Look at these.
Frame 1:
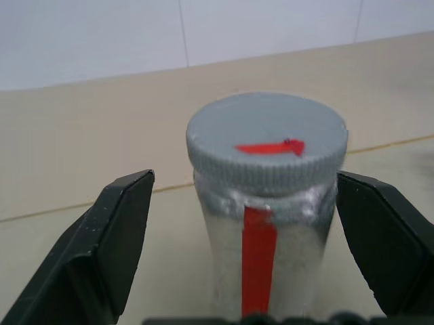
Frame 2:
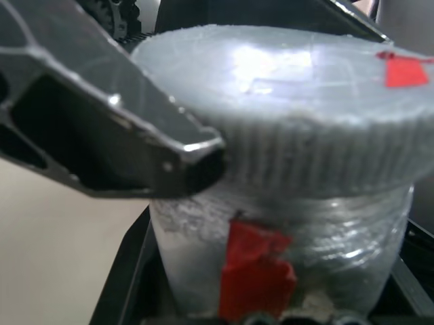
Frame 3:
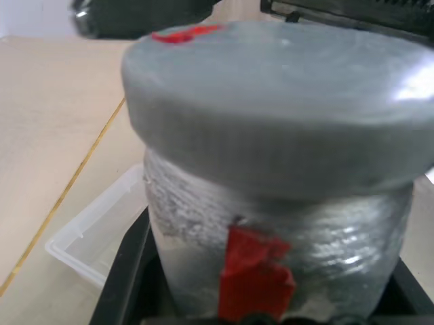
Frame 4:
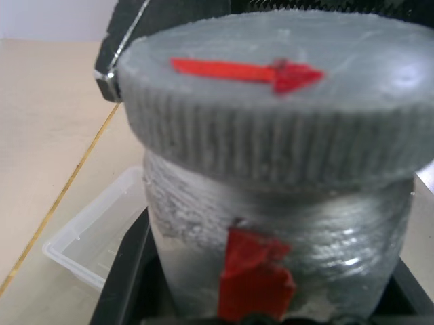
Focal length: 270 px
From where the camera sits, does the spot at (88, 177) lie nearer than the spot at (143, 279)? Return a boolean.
False

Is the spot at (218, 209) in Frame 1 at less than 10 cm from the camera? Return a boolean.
True

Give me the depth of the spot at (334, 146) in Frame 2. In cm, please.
Depth: 4.7 cm.

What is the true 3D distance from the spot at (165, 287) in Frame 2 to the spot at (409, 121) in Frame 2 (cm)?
That's roughly 6.0 cm.

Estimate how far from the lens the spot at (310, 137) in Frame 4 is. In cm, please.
Its depth is about 4.7 cm.

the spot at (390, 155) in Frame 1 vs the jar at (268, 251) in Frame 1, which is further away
The spot at (390, 155) in Frame 1.

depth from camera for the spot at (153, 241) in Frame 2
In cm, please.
It's roughly 6.3 cm from the lens.

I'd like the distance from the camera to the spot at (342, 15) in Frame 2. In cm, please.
That's 6.5 cm.

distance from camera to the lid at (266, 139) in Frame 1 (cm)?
Close to 6.5 cm.

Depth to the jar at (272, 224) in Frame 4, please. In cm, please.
5.6 cm.

